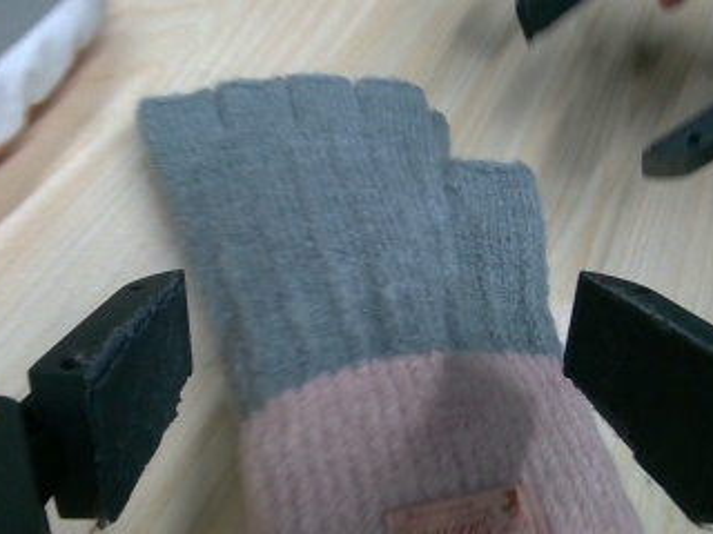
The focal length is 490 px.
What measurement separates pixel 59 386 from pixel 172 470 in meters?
0.069

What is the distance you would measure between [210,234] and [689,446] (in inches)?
4.46

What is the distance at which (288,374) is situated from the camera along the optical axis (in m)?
0.114

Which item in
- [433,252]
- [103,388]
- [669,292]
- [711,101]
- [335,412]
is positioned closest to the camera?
[103,388]

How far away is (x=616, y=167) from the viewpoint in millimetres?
198

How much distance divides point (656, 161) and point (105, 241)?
16.2 centimetres

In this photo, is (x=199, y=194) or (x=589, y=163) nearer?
(x=199, y=194)

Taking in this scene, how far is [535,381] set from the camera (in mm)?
104

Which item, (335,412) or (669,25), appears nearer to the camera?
(335,412)

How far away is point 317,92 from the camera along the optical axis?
0.511ft

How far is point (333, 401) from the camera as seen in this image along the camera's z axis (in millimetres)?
111

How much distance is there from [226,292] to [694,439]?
0.101m

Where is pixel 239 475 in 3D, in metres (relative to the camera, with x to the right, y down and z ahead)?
(-0.030, 0.053, 0.122)

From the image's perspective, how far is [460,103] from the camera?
0.192 metres

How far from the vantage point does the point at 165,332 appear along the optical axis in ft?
0.274

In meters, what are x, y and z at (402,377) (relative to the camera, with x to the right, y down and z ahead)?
(0.011, 0.026, 0.117)

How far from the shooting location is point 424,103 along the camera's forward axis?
0.546 ft
